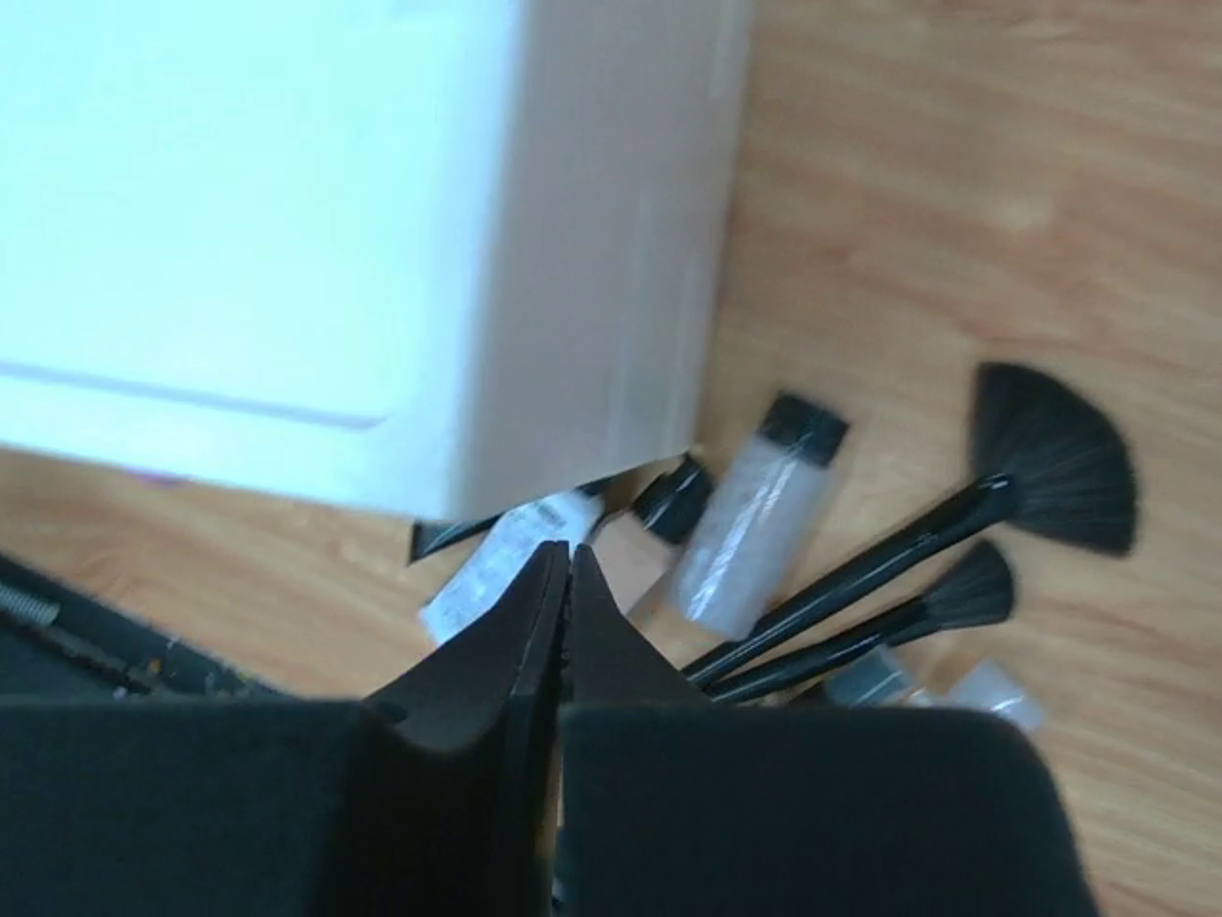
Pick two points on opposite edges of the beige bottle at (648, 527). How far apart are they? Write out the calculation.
True size ≈ 2.4 cm
Opposite edges: (628, 509), (677, 552)
Size in the image = √((677 − 628)² + (552 − 509)²) = 65 px
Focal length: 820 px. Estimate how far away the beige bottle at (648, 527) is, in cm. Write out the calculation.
Depth = focal length × true size / size in the image = 820 × 2.4 / 65 = 30.3 cm
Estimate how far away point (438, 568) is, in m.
0.357
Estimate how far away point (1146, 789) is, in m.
0.296
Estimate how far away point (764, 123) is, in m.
0.318
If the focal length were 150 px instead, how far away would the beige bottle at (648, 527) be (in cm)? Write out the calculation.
Depth = focal length × true size / size in the image = 150 × 2.4 / 65 = 5.5 cm
